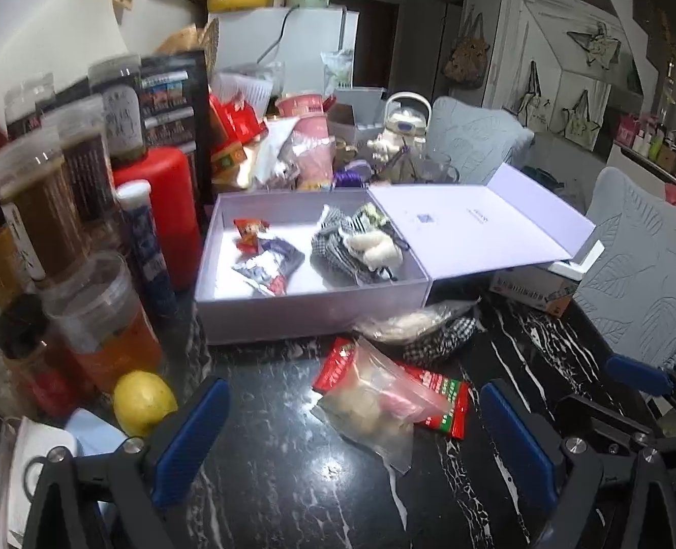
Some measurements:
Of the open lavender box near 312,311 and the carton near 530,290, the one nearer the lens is the open lavender box.
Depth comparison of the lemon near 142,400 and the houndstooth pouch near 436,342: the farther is the houndstooth pouch.
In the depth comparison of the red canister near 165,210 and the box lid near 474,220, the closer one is the red canister.
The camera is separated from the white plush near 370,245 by 32.8 cm.
